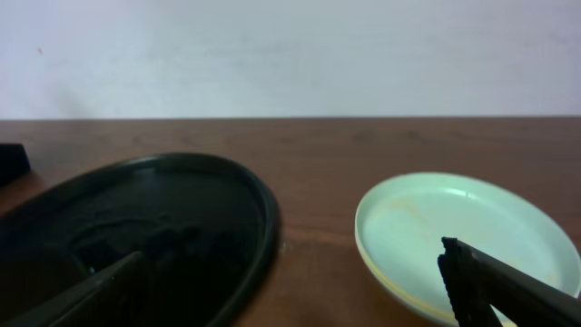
How much left-right adjustment before the fingers are lined up with the top plate at (422, 207)? Report lengths in centimeters. Answer: right by 16
Quick check: fingertips to the top plate at (422, 207), along the approach axis, how far? Report lengths in centimeters. Answer: 22
